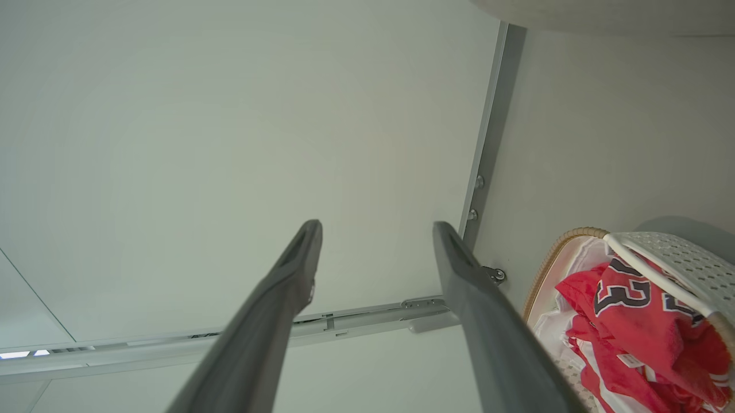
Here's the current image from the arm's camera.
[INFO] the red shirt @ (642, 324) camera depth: 0.244 m
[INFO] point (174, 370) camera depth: 0.697 m
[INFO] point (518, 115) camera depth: 0.652 m
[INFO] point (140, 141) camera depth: 0.550 m
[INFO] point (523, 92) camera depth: 0.628 m
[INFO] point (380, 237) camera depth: 0.795 m
